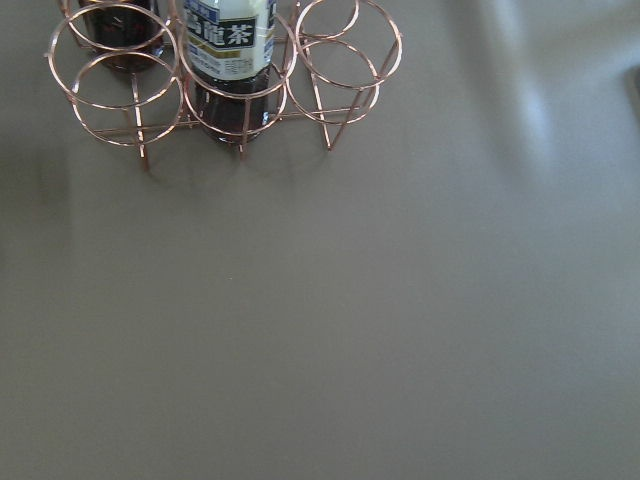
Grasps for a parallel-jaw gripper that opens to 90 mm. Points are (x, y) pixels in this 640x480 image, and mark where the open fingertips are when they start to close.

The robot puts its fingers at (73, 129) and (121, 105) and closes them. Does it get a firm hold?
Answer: No

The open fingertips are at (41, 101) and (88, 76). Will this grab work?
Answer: Yes

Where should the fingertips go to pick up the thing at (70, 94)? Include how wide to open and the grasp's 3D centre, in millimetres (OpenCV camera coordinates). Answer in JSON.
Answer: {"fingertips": [[52, 100], [78, 81]], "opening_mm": 30, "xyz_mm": [-235, -140, 427]}

